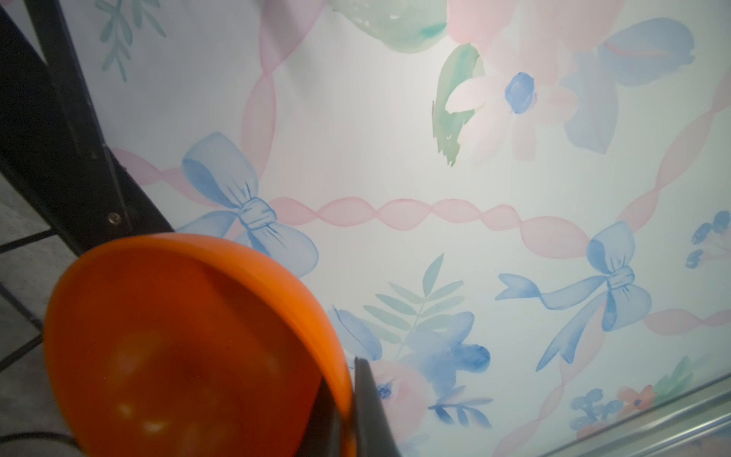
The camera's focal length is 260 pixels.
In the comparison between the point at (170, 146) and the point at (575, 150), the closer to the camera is the point at (170, 146).
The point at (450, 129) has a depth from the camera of 227 millimetres.
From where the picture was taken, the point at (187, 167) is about 217 millimetres away.
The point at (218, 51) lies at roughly 194 millimetres from the camera.
